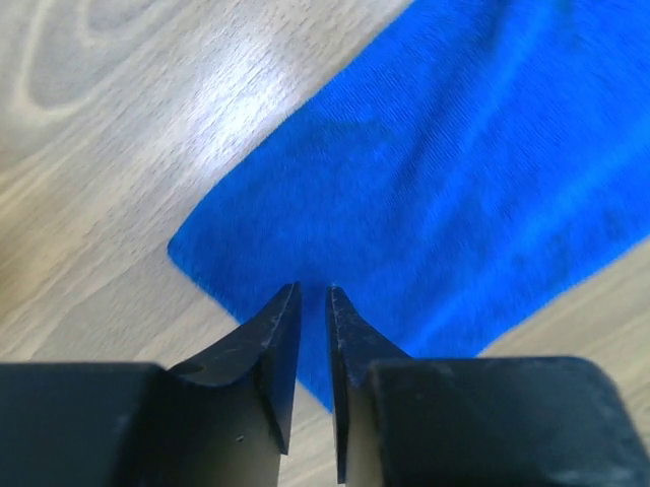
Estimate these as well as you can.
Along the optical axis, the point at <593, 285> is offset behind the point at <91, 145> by 1 inch.
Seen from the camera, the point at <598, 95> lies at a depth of 5 inches.
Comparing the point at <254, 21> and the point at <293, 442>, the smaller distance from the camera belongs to the point at <254, 21>.
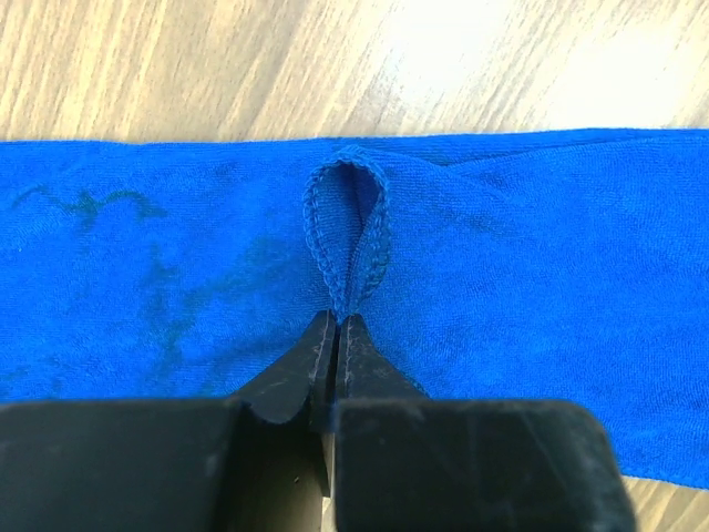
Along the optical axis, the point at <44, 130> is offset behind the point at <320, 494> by 4 inches.
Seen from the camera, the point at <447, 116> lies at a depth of 7 inches.
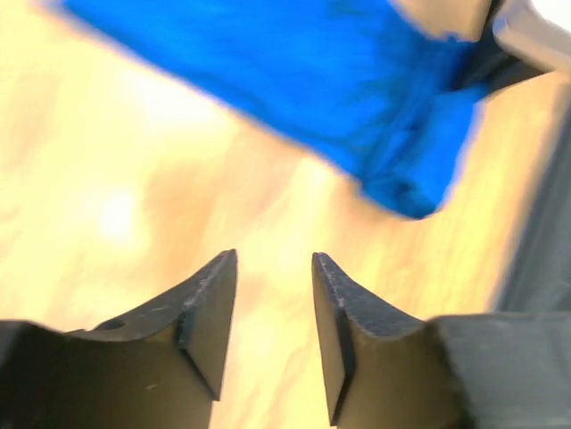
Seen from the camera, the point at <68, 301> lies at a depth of 9 inches.
